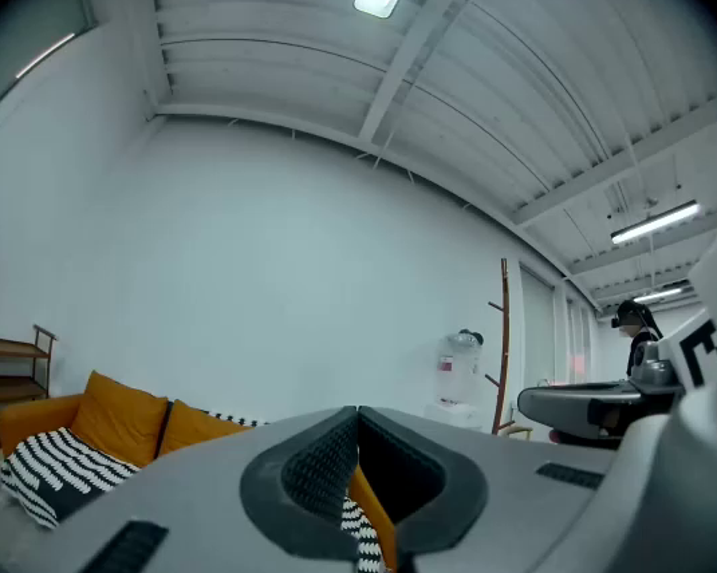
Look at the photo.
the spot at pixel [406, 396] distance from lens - 119 centimeters
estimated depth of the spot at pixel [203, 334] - 91 centimeters
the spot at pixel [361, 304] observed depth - 127 centimeters
